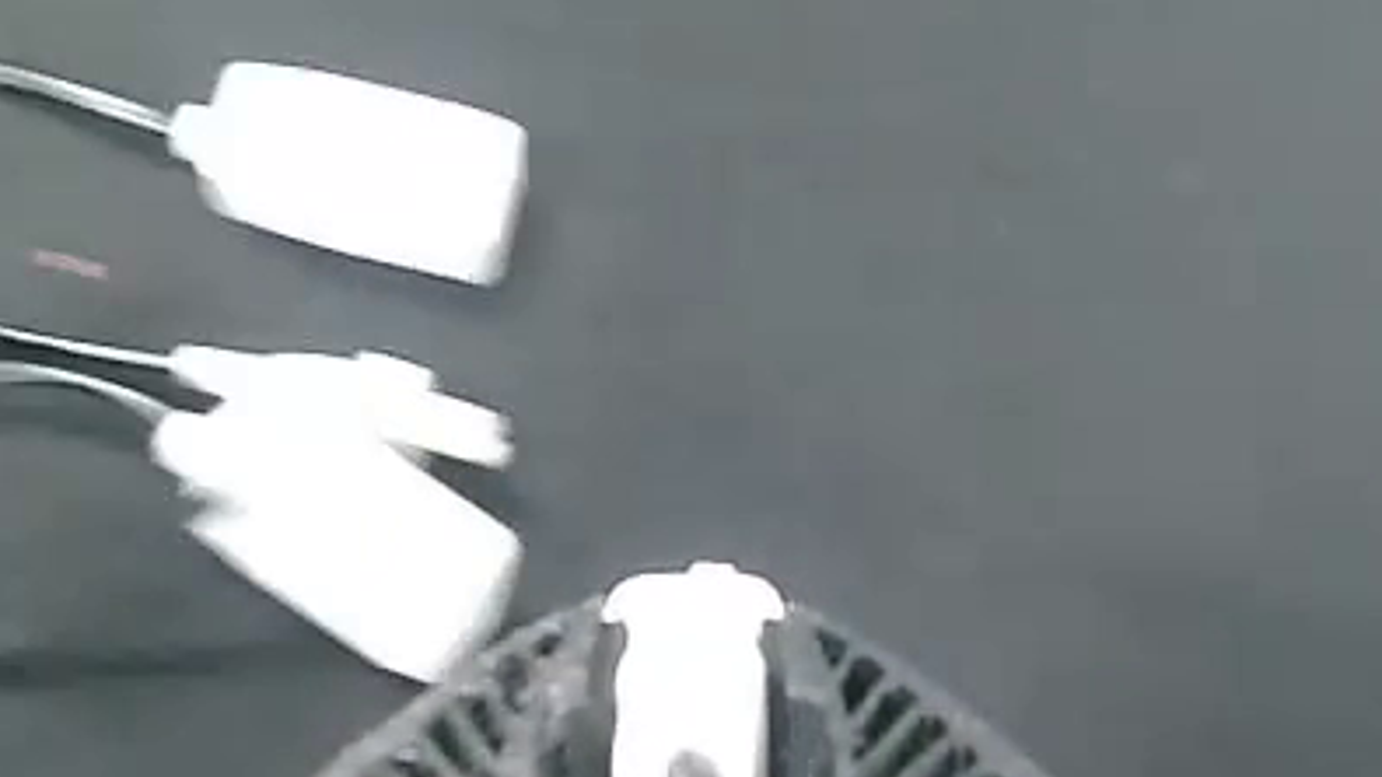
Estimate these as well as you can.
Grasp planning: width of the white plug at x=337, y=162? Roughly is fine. 32 mm
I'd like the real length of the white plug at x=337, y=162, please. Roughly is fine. 68 mm
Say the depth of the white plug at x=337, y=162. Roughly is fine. 301 mm
